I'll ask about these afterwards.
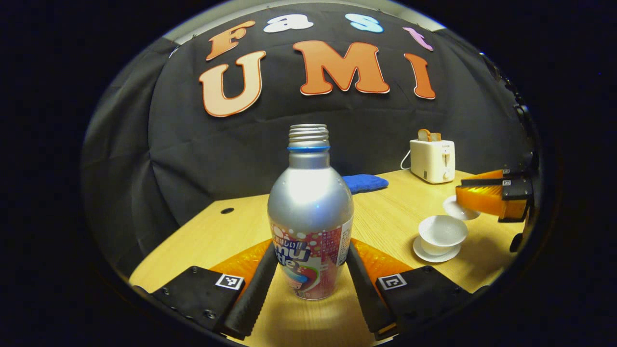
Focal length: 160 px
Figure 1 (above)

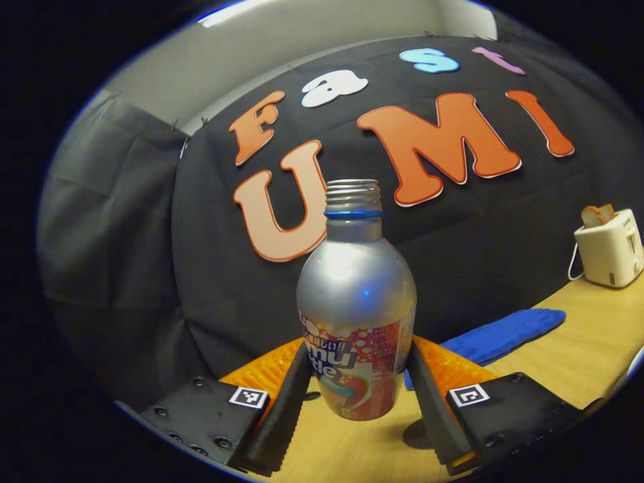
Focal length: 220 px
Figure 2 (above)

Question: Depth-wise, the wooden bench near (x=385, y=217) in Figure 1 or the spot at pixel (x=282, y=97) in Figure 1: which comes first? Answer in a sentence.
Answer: Of the spot at pixel (x=282, y=97) in Figure 1 and the wooden bench near (x=385, y=217) in Figure 1, the one nearer the lens is the wooden bench near (x=385, y=217) in Figure 1.

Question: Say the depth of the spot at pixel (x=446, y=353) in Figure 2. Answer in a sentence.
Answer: The distance between the lens and the spot at pixel (x=446, y=353) in Figure 2 is 3.6in.

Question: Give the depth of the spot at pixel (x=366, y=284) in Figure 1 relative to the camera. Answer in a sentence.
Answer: The spot at pixel (x=366, y=284) in Figure 1 lies at roughly 2.6in from the camera.

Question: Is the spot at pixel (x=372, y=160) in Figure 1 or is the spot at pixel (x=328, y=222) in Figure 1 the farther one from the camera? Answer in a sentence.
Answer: Out of the spot at pixel (x=372, y=160) in Figure 1 and the spot at pixel (x=328, y=222) in Figure 1, the one further from the camera is the spot at pixel (x=372, y=160) in Figure 1.

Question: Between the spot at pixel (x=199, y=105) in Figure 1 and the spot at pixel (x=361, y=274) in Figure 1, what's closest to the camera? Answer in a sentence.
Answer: In the comparison between the spot at pixel (x=199, y=105) in Figure 1 and the spot at pixel (x=361, y=274) in Figure 1, the closer to the camera is the spot at pixel (x=361, y=274) in Figure 1.

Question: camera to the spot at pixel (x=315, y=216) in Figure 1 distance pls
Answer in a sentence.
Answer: From where the picture was taken, the spot at pixel (x=315, y=216) in Figure 1 is about 3.3in away.

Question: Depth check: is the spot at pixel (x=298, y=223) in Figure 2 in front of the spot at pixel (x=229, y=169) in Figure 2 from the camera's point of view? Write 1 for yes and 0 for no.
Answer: 1

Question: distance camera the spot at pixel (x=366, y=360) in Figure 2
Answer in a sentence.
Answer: In camera coordinates, the spot at pixel (x=366, y=360) in Figure 2 has a depth of 3.5in.

